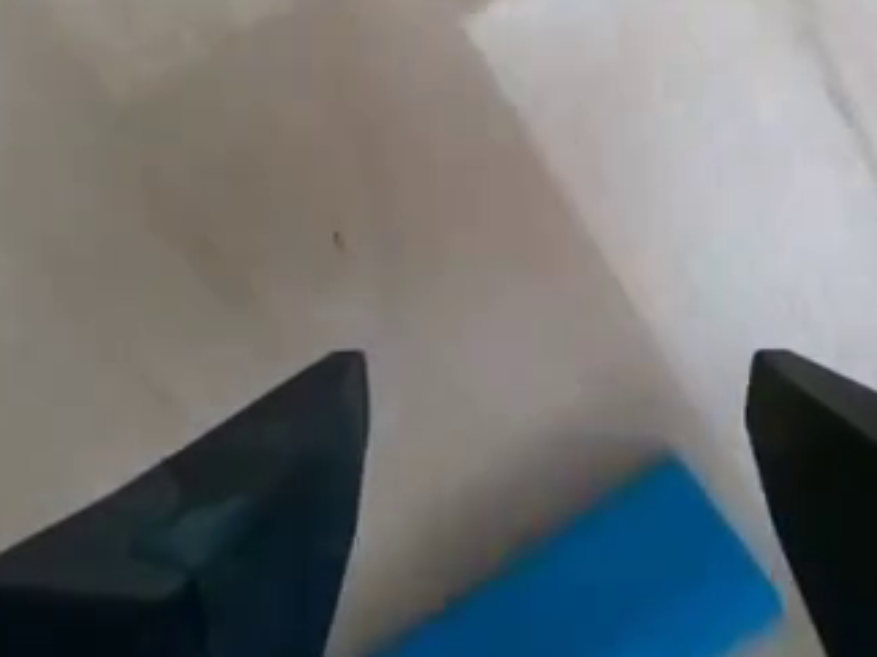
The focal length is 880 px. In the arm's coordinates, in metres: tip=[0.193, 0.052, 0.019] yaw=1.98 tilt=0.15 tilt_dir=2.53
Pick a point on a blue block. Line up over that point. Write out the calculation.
Blue block: pixel (567, 612)
Going straight down, the gripper lands at: (536, 312)
Gap right in the picture ≈ 0.004 m
Gap up in the picture ≈ -0.048 m
Picture right, in the arm's axes = (cos(yaw), sin(yaw)) = (cos(1.98), sin(1.98)) = (-0.398, 0.917)
Picture up, in the arm's axes = (-sin(yaw), cos(yaw)) = (-0.917, -0.398)
Move = gap right × picture right + gap up × picture up = 0.004 × (-0.398, 0.917) + (-0.048) × (-0.917, -0.398) = (0.042, 0.023) m
Goal = tip + move = (0.193, 0.052) + (0.042, 0.023) = (0.235, 0.075) m
Length of the move = √(0.042² + 0.023²) = 0.048 m
Lined up before moving (within 0.02 m)? 0.048 ≥ 0.02, so no
